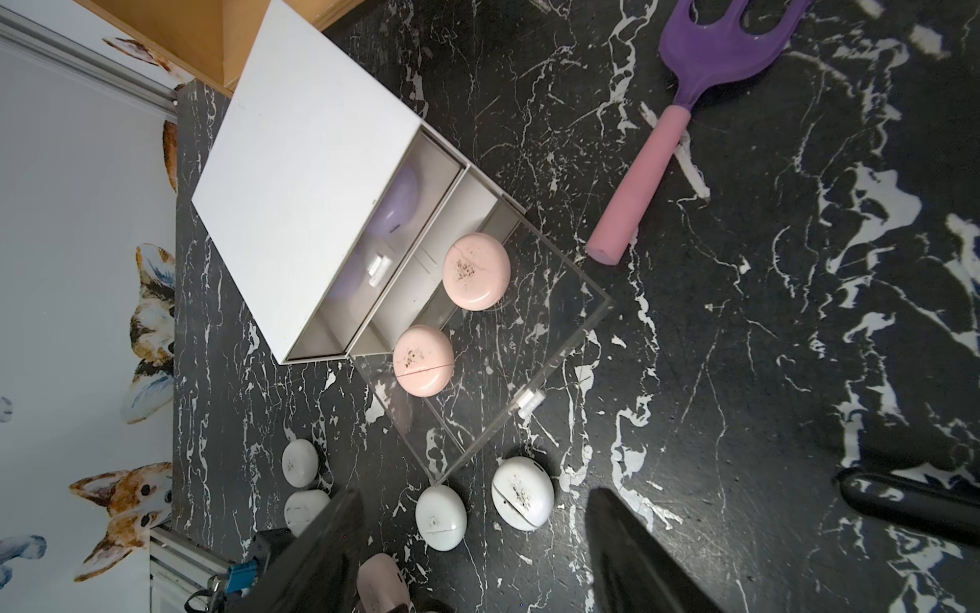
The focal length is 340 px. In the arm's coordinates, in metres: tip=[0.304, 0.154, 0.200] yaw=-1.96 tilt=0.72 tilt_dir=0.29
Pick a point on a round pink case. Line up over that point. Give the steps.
Round pink case: at (478, 260)
Where the gripper would land: (597, 401)
Error right in the picture ≈ -0.061 m
Error up in the picture ≈ 0.091 m
Picture right, in the arm's axes = (cos(yaw), sin(yaw)) = (cos(-1.96), sin(-1.96)) = (-0.379, -0.925)
Picture up, in the arm's axes = (-sin(yaw), cos(yaw)) = (0.925, -0.379)
Move = error right * picture right + error up * picture up = -0.061 * (-0.379, -0.925) + 0.091 * (0.925, -0.379) = (0.107, 0.022) m
New position = tip + move = (0.304, 0.154) + (0.107, 0.022) = (0.411, 0.176) m
Distance to move = sqrt(0.107^2 + 0.022^2) = 0.109 m
Lined up already (within 0.02 m)? 0.109 >= 0.02, so no
